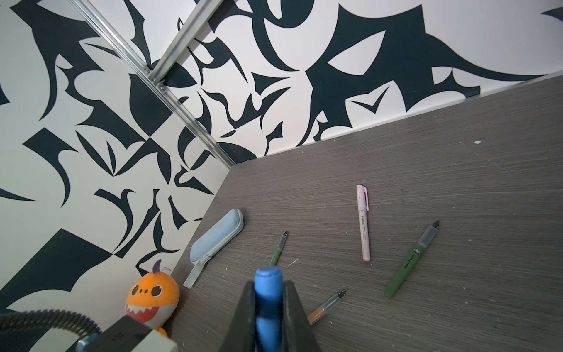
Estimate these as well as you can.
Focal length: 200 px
What about the orange-brown pen at (327,306), within 10 cm of the jaw tips? Yes or no? No
Please report the distance between the fingertips and the pink pen at (360,189). (Unit: cm) Reply in plain English. The gap between the jaw tips and the pink pen at (360,189) is about 33.1 cm.
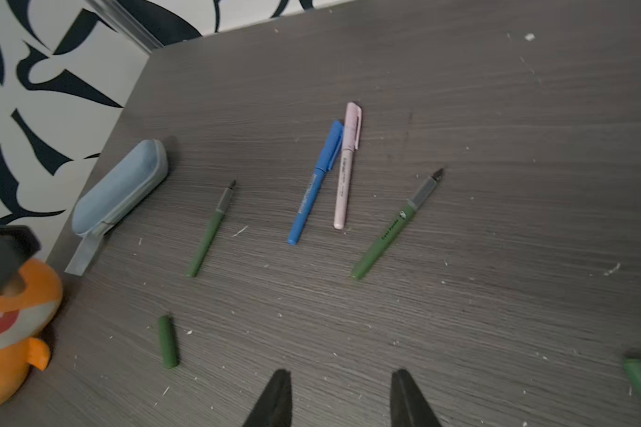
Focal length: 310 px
What about the green pen at (416,200), within 10 cm of the jaw tips? Yes or no? No
Please report the distance between the fingertips and the blue pen at (332,144). (Unit: cm) Reply in plain English. The gap between the jaw tips and the blue pen at (332,144) is about 28.1 cm.
